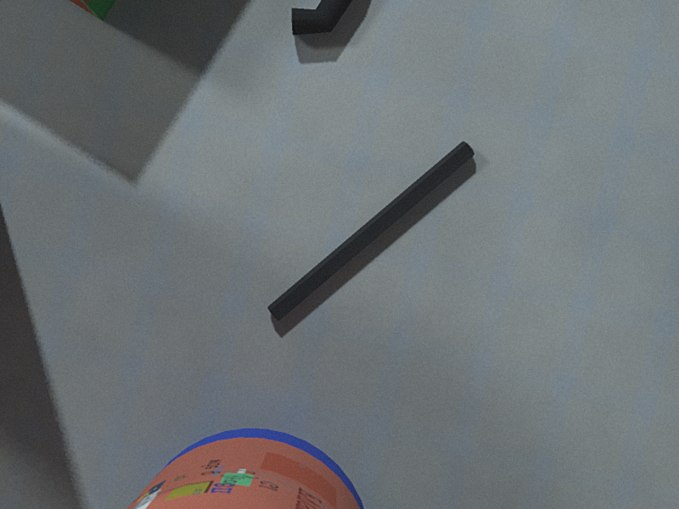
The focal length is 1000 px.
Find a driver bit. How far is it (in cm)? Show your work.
Location: (371, 230)
Edge pixels: (272, 314), (470, 146)
Span in the image = sqrt((470 - 272)^2 + (314 - 146)^2) = 260 px
Actual span ≈ 6.7 cm
Distance = focal length * actual span / span in the image = 1000 * 6.7 / 260 = 25.8 cm
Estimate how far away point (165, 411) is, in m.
0.26
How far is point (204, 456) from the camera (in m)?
0.23
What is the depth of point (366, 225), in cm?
25.9
